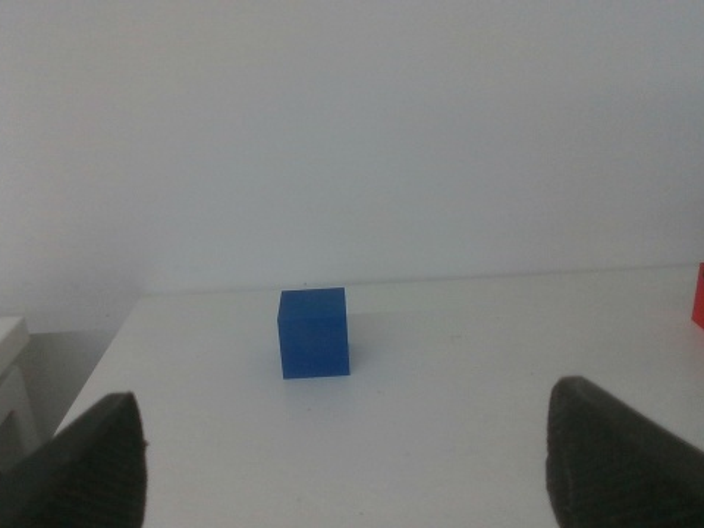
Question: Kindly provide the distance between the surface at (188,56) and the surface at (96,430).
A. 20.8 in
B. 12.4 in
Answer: A

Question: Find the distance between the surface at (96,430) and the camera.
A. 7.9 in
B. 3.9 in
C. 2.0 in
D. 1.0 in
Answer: B

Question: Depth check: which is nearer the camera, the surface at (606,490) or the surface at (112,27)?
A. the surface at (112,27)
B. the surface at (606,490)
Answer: B

